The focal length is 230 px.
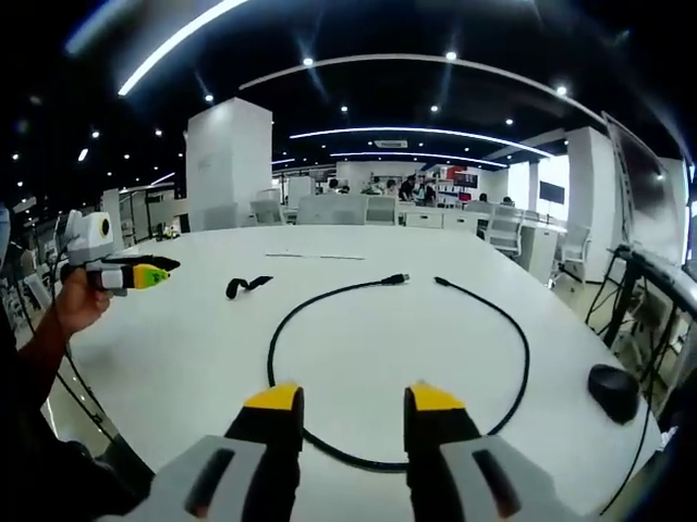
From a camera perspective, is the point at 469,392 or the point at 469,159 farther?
the point at 469,159

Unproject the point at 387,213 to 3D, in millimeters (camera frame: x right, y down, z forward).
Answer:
(376, -649, 2323)

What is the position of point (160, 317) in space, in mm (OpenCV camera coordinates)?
(-330, 73, 289)

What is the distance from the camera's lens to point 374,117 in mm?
4031

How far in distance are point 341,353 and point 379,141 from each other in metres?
6.206

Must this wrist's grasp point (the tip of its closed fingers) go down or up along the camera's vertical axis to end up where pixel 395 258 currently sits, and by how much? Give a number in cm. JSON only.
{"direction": "up", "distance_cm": 9.9}

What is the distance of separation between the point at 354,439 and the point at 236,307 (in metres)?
0.283

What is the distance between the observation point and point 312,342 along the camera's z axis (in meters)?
0.259

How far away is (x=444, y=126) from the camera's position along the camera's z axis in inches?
161.02

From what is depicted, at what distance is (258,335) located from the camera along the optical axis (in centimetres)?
26.8

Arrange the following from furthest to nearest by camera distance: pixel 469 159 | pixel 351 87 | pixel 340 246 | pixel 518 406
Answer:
1. pixel 469 159
2. pixel 351 87
3. pixel 340 246
4. pixel 518 406

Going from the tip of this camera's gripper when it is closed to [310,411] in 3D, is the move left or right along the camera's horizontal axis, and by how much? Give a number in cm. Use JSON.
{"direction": "left", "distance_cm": 4.5}

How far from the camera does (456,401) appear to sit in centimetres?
8.0

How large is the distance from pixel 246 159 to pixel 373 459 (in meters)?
3.406

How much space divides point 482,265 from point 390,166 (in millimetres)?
5850

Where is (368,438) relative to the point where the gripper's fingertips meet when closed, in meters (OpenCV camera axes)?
(0.002, 0.068, 0.011)

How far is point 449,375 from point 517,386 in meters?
0.078

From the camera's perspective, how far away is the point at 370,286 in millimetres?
411

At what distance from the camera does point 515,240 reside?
6.990 ft

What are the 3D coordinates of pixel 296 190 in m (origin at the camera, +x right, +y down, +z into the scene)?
(-0.648, -1.004, 2.529)

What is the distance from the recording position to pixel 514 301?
33.0cm

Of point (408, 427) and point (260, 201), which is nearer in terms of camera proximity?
point (408, 427)

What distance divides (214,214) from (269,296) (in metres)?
2.969

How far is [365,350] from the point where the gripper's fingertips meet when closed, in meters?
0.120

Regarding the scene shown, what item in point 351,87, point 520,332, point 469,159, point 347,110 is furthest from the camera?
point 469,159

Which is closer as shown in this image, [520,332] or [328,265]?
[520,332]

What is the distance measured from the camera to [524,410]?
134 millimetres
